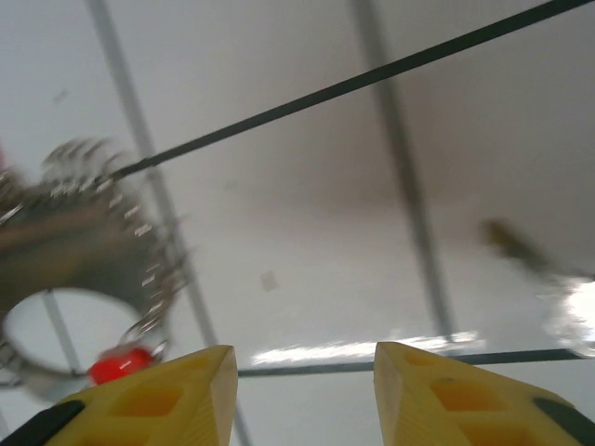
**Question:** Depth of point (398,326) from the viewer?
**Answer:** 13.1 cm

**Question:** Is point (575,233) out past 4.3 cm from the camera? Answer yes or no.
**Answer:** yes

**Question:** Please tell me whether point (204,273) or point (388,379) is farther from the camera.
**Answer:** point (204,273)

**Question:** How far away from the viewer does point (313,405) sit?
**Answer:** 15.2 cm

**Question:** I'd like to know the distance between point (398,326) and point (313,405).
**Answer:** 5.3 cm

**Question:** the camera and point (443,79) more than 20 cm apart? Answer yes or no.
**Answer:** no

